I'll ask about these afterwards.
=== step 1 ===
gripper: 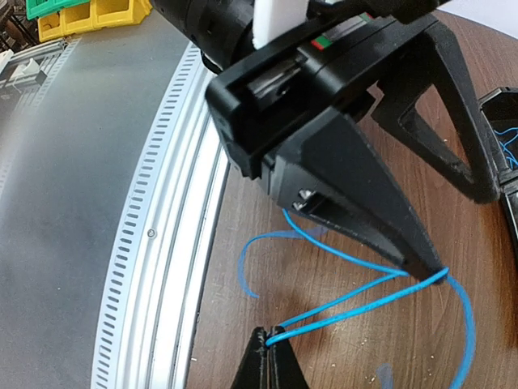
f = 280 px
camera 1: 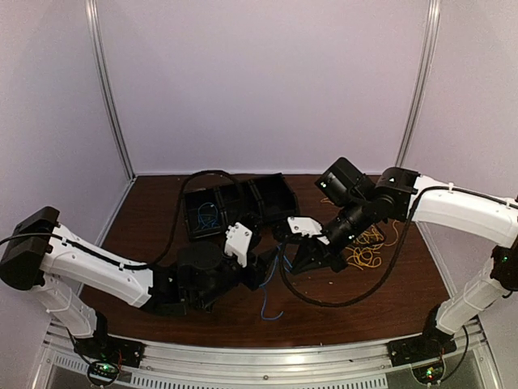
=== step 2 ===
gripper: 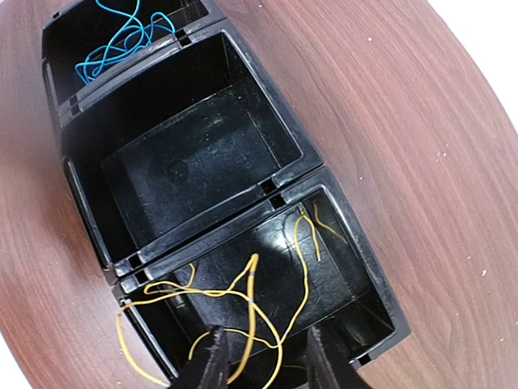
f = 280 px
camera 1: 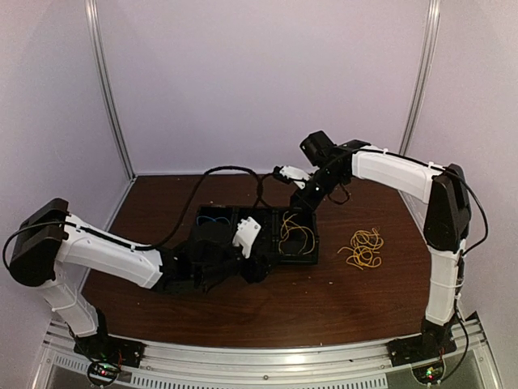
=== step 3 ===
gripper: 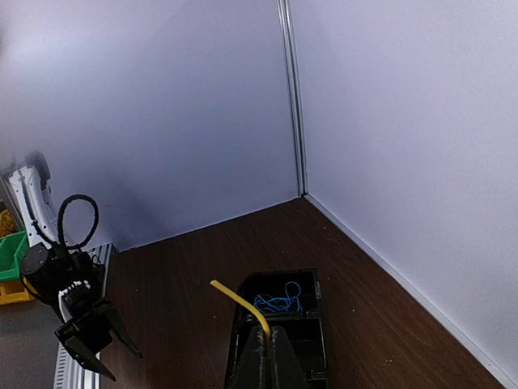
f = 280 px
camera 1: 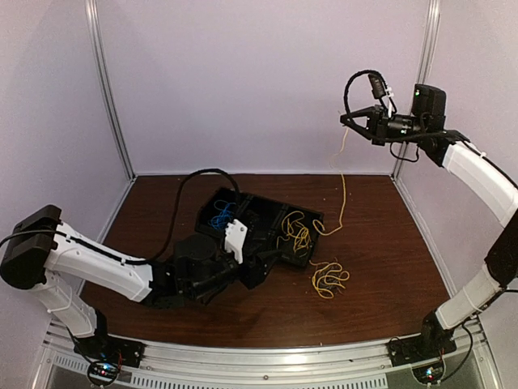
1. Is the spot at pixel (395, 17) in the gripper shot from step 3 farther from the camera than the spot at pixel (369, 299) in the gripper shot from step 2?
yes
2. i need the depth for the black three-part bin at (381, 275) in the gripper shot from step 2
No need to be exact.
14 cm
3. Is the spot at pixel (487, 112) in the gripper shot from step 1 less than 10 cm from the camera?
no
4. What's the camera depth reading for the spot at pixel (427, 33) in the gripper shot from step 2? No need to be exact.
25 cm
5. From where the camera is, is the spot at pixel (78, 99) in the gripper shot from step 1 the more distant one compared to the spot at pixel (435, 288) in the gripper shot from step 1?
yes
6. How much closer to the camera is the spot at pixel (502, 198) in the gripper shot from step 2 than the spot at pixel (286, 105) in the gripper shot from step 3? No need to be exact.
65 cm
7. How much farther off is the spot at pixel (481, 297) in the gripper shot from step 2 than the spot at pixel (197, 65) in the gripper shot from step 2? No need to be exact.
3 cm
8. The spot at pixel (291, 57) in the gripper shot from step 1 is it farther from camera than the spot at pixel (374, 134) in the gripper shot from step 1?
no
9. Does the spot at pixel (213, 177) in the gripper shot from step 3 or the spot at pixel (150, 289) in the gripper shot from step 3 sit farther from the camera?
the spot at pixel (213, 177) in the gripper shot from step 3
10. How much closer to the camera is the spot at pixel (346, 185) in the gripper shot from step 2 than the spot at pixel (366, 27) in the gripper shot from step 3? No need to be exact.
26 cm
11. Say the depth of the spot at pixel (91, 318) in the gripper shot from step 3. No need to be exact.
30 cm
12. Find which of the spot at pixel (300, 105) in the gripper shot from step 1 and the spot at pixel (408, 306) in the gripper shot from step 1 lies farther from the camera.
the spot at pixel (408, 306) in the gripper shot from step 1
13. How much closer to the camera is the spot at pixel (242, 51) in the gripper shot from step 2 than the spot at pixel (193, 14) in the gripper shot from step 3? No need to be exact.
50 cm
